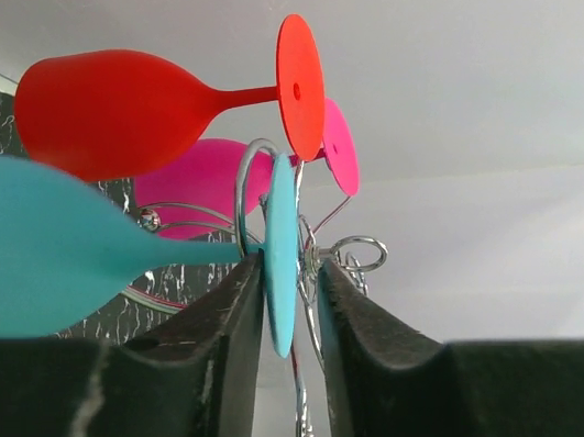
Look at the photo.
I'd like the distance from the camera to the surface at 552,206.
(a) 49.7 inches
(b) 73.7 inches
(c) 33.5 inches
c
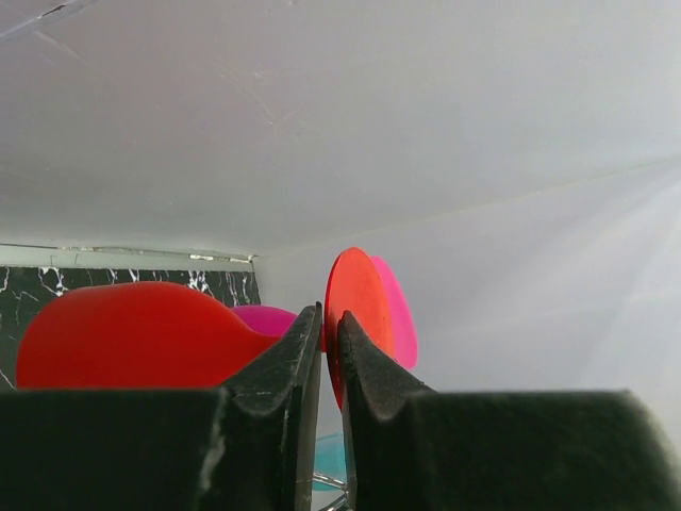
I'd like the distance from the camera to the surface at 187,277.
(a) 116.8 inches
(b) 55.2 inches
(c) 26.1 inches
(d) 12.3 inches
c
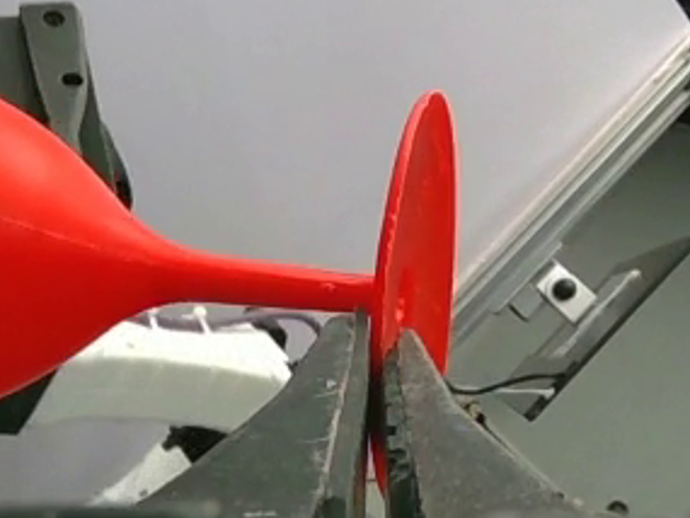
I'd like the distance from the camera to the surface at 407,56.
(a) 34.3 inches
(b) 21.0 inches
a
